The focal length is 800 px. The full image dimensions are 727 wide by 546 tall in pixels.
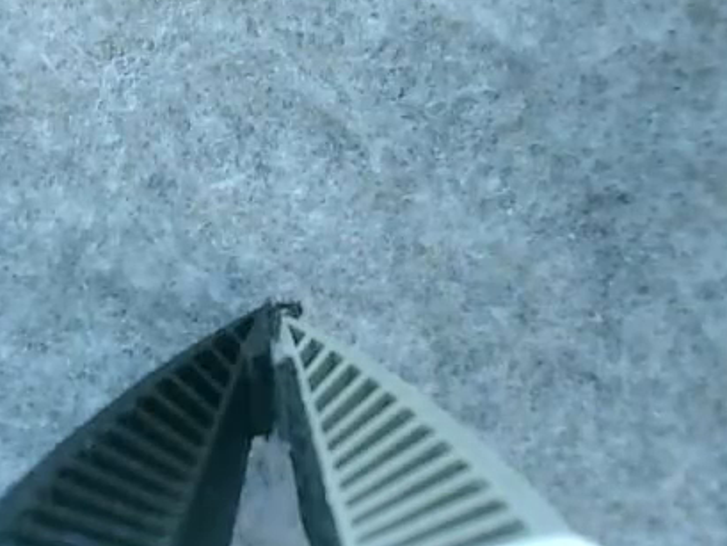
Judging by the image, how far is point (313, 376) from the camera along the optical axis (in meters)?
0.11

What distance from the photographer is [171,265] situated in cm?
13.2

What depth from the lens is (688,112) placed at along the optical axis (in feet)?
0.44

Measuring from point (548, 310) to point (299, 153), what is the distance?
0.05 meters

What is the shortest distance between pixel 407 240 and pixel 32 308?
64 mm

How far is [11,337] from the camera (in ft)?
0.43

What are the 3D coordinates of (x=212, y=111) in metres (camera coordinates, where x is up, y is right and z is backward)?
(0.027, -0.026, -0.133)

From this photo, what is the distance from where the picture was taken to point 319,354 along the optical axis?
114mm

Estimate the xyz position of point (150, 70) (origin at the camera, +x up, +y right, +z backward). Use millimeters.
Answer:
(35, -36, -133)

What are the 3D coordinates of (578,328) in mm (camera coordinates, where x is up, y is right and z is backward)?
(-9, 34, -132)

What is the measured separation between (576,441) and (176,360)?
0.06 meters

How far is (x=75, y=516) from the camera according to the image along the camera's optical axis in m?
0.09

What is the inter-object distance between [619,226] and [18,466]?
0.343 feet

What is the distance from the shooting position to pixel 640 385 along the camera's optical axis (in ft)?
0.43

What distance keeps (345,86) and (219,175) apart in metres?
0.03

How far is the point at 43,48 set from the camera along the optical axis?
133 mm

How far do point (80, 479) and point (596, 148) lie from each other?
0.303ft

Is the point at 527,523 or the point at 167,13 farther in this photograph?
the point at 167,13

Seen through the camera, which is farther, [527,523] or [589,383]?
[589,383]

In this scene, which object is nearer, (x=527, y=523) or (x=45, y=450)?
(x=527, y=523)

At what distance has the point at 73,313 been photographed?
0.431 ft
